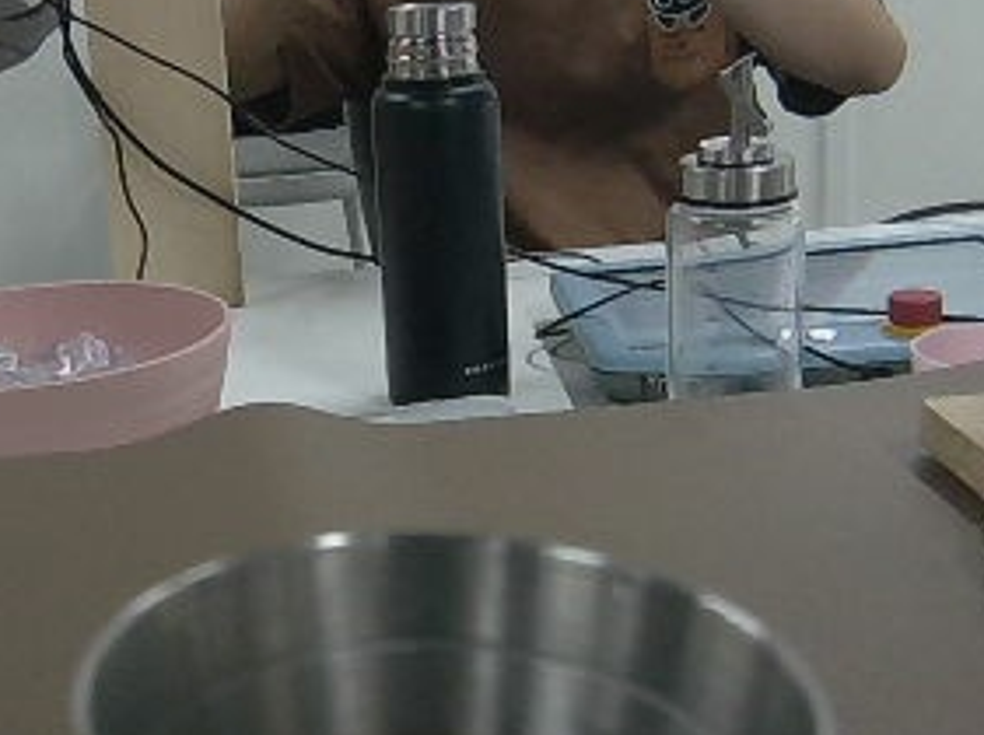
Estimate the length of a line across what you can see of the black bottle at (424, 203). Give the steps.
Real size: about 6.7 cm
Endpoints: (375, 205), (497, 201)
Apparent size = sqrt((497 - 375)^2 + (205 - 201)^2) = 122 px
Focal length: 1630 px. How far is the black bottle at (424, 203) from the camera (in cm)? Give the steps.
Depth = focal length * real size / apparent size = 1630 * 6.7 / 122 = 89.5 cm
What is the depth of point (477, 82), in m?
0.883
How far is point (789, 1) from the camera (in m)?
1.404
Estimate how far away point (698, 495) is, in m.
0.502
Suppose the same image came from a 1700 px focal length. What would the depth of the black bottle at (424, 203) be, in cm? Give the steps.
Depth = focal length * real size / apparent size = 1700 * 6.7 / 122 = 93.4 cm
